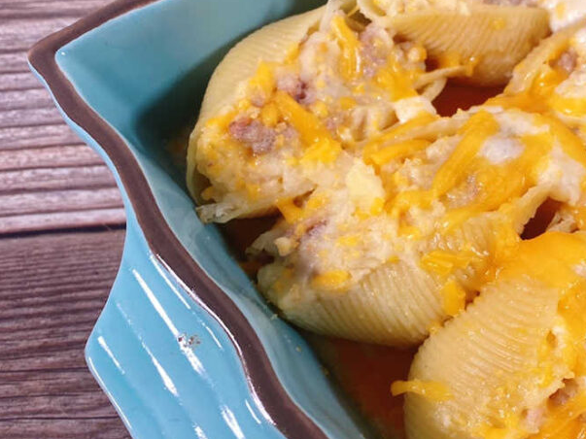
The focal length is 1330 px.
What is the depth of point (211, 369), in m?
0.249
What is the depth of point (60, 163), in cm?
32.7
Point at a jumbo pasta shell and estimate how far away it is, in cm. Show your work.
Pixel: (391, 288)
Endpoints: (293, 322), (540, 201)
Apparent size = sqrt((540 - 293)**2 + (322 - 201)**2) = 275 px
Actual size ~ 5.4 cm
Depth = focal length * actual size / apparent size = 1330 * 5.4 / 275 = 26.1 cm
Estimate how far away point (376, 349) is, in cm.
27.6
